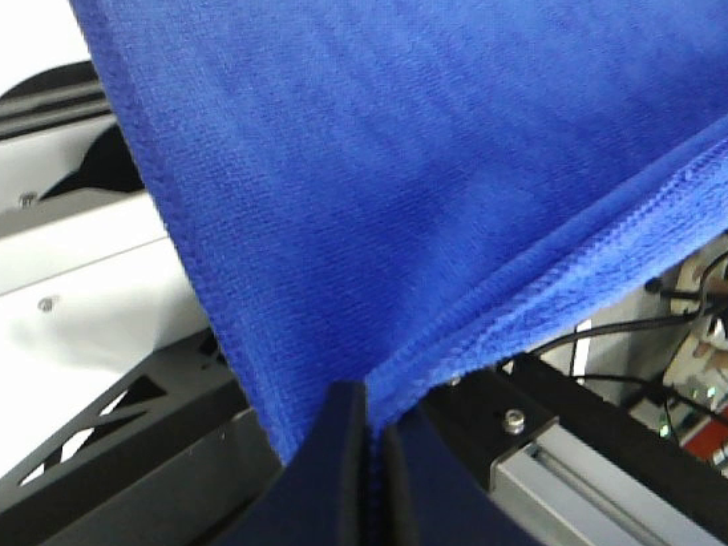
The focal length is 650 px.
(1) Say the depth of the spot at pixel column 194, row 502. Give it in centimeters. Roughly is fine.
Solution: 34 centimeters
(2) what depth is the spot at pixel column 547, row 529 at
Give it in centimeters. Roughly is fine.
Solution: 27 centimeters
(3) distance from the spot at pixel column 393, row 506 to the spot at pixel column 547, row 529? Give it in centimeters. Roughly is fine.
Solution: 22 centimeters
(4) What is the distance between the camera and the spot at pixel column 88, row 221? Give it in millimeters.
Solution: 418 millimeters
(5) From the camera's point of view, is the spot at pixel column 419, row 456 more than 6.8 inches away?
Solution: No
